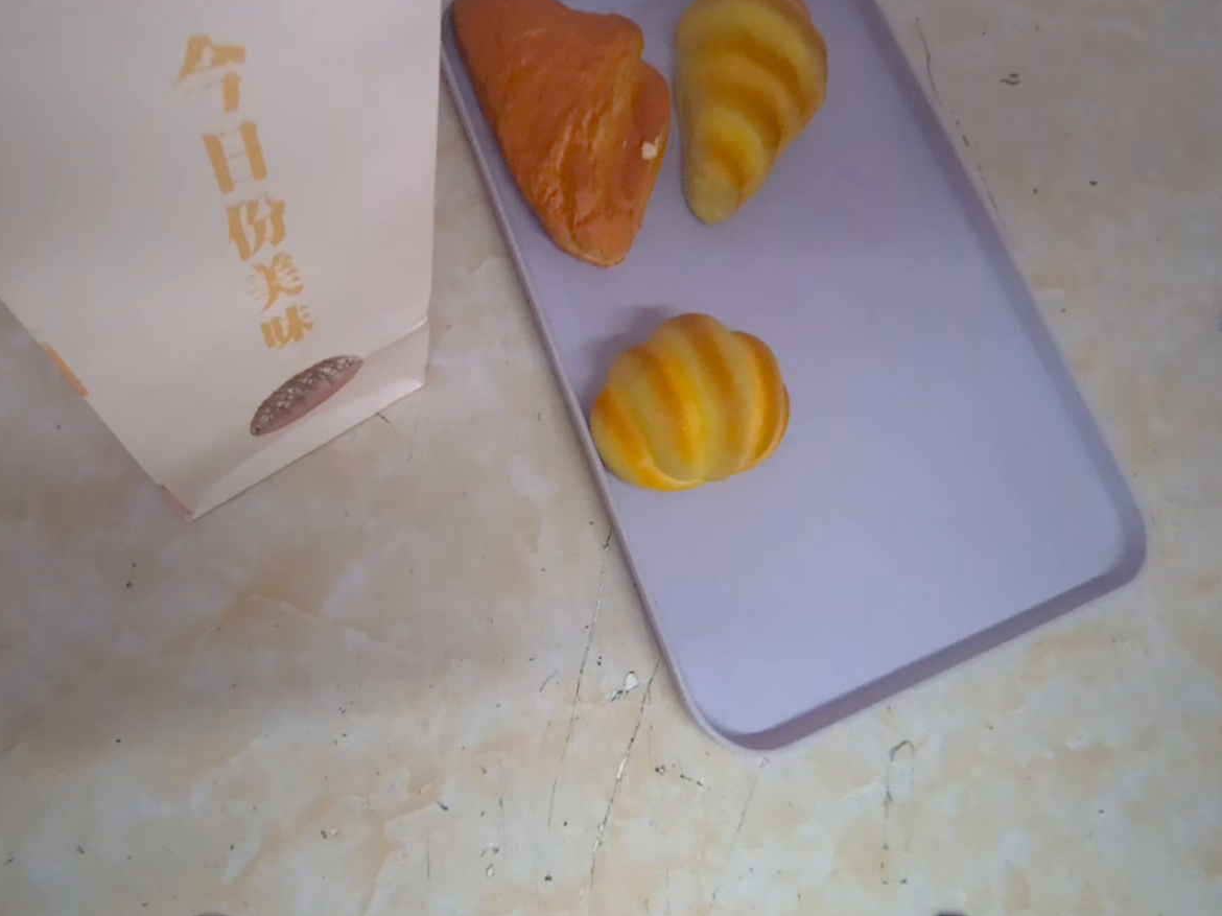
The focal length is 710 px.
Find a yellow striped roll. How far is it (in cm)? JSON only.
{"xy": [691, 413], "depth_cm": 28.5}
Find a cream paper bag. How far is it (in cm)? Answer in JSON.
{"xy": [156, 116], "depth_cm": 14.0}
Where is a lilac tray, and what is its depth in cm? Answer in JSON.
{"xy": [935, 517], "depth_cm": 34.5}
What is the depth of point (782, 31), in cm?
34.2
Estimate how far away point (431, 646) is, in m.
0.28
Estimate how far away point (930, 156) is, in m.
0.41
